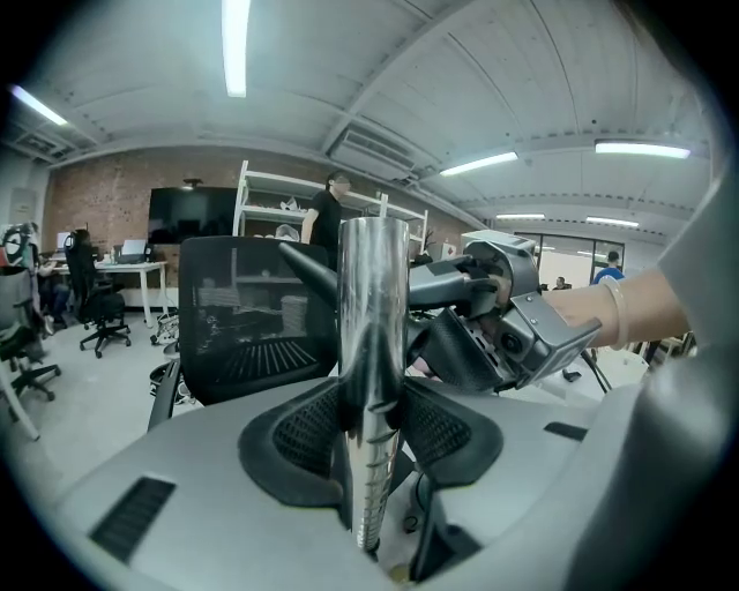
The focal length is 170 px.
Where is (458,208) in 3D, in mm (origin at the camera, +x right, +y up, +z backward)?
(2653, 2478, -4456)

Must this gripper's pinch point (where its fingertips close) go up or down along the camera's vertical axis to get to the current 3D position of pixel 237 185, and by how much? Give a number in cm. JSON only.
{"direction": "up", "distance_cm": 173.1}

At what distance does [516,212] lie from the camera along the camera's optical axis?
4084 mm

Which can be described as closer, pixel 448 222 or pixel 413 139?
pixel 413 139

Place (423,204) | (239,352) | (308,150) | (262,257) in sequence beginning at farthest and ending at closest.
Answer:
(423,204)
(308,150)
(262,257)
(239,352)

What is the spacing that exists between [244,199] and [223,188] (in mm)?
340

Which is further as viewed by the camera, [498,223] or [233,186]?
[498,223]

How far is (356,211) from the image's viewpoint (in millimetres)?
3243

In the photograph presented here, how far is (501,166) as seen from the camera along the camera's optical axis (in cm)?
240.8

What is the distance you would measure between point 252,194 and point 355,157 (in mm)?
1801

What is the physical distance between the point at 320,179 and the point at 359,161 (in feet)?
2.542

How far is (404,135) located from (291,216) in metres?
2.222

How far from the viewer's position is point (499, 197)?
145.35 inches

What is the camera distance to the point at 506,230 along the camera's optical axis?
5203 millimetres

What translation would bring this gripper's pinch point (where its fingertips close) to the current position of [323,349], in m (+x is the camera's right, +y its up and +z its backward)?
(-0.162, -0.145, -0.490)

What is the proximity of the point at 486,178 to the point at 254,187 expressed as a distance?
4.483 meters

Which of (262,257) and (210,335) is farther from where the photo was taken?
(262,257)

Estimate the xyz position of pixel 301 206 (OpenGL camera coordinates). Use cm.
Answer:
(-110.5, 148.8, -269.3)

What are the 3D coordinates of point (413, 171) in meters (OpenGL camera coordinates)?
(1.042, 2.740, -3.393)

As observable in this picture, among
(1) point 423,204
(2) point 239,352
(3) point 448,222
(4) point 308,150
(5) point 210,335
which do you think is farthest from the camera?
(3) point 448,222

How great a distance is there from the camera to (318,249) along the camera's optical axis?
65.1 centimetres

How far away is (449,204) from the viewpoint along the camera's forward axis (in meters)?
4.175

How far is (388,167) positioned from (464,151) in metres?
1.403

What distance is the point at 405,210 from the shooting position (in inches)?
119.59

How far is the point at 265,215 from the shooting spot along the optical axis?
83.79 inches

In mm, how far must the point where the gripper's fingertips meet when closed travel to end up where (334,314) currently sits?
538

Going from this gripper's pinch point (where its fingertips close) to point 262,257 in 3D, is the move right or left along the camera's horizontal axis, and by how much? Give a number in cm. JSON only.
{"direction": "left", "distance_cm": 35.5}
